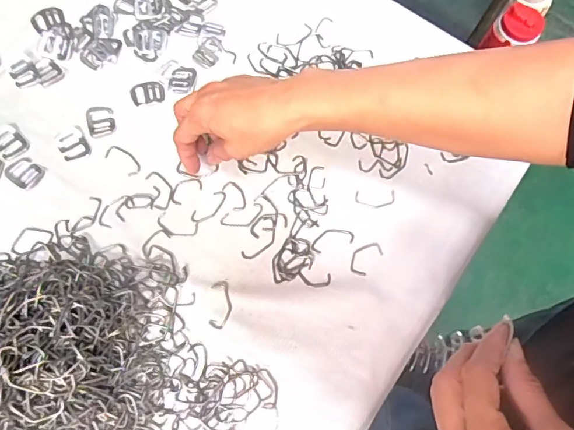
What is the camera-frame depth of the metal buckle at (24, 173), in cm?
43.7
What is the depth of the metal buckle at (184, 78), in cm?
47.1
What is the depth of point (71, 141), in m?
0.446
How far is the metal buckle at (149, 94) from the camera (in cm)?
46.8
